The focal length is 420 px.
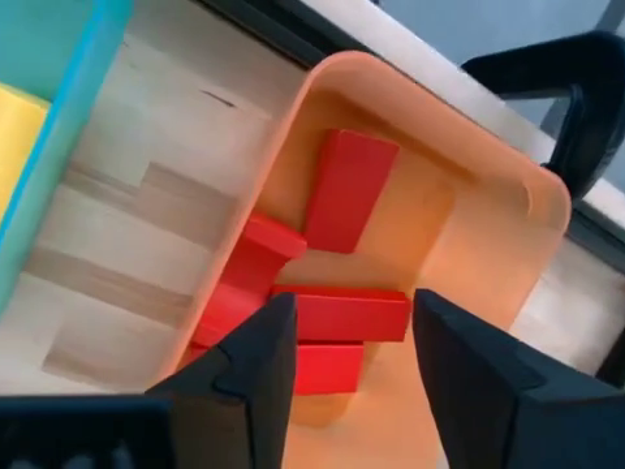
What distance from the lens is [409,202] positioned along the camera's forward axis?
227 millimetres

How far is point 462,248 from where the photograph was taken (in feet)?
0.750

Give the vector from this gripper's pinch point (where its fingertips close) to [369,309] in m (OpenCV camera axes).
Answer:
(0.017, 0.020, 0.110)

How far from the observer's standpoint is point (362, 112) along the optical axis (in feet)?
0.645

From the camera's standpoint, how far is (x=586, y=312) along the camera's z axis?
0.927 feet

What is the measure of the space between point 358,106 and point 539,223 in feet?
0.318

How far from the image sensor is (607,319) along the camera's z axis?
0.289 m

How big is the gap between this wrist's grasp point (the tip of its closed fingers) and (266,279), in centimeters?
10.2

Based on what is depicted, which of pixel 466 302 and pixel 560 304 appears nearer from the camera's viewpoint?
pixel 466 302

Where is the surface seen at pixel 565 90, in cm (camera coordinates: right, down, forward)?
(13.5, -7.7, 22.2)

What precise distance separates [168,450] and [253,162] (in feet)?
0.574

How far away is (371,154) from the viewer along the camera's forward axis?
19.1cm

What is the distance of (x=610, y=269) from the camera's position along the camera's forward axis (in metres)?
0.278

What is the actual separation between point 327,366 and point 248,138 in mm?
122

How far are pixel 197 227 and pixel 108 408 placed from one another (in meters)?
0.174

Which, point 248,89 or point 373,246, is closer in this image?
point 248,89

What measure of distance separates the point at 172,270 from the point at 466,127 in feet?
0.482

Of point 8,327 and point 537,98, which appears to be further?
point 537,98

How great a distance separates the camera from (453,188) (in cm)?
23.0

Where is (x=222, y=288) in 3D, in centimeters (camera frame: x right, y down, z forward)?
(-4.2, 2.5, 19.7)

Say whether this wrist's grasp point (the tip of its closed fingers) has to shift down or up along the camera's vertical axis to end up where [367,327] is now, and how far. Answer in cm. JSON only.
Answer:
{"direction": "down", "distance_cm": 3.0}

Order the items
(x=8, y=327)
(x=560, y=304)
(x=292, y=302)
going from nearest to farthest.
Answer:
(x=292, y=302) → (x=8, y=327) → (x=560, y=304)

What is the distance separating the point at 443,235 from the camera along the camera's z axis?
0.237m

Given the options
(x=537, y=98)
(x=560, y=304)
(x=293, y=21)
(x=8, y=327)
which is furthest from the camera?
(x=560, y=304)

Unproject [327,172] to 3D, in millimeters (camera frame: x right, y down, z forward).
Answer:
(7, -28, 192)

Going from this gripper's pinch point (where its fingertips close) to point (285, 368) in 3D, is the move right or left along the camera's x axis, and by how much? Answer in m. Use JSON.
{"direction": "left", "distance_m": 0.018}

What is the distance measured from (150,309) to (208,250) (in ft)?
0.135
